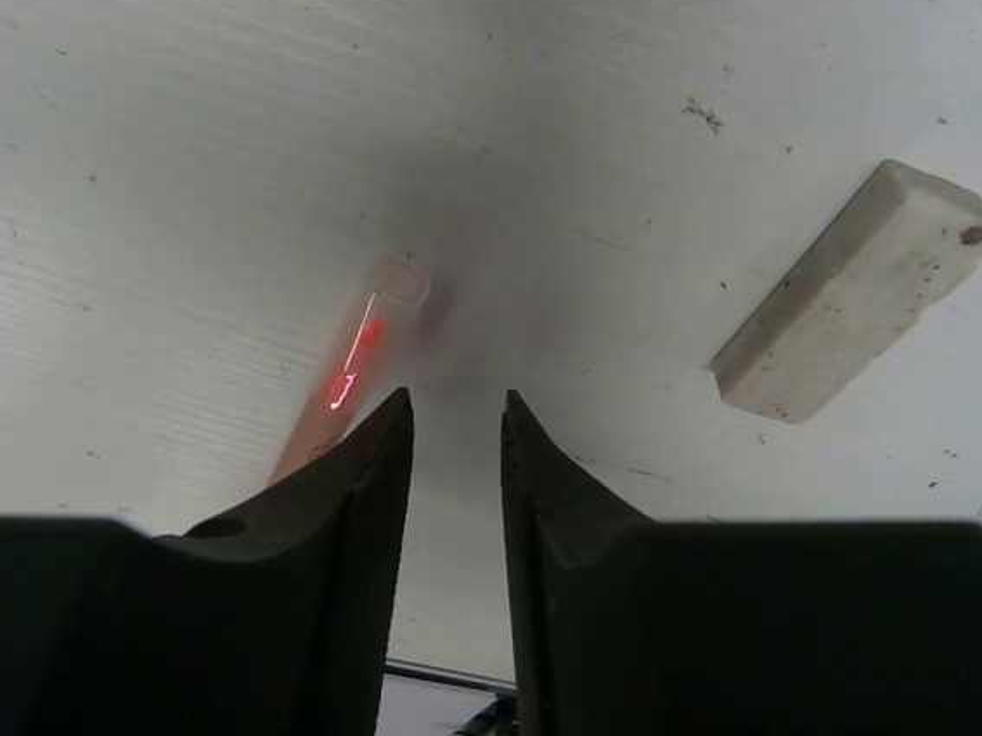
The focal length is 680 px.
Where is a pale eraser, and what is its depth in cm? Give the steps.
Location: (913, 232)
Opposite edges: (726, 402), (961, 187)
Size in pixels = √((961 − 726)² + (402 − 187)²) = 319 px
True size ≈ 5.6 cm
Distance from the camera = focal length × true size / size in pixels = 680 × 5.6 / 319 = 11.9 cm
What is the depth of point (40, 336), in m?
0.15
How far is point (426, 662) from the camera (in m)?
0.28
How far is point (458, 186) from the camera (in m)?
0.12
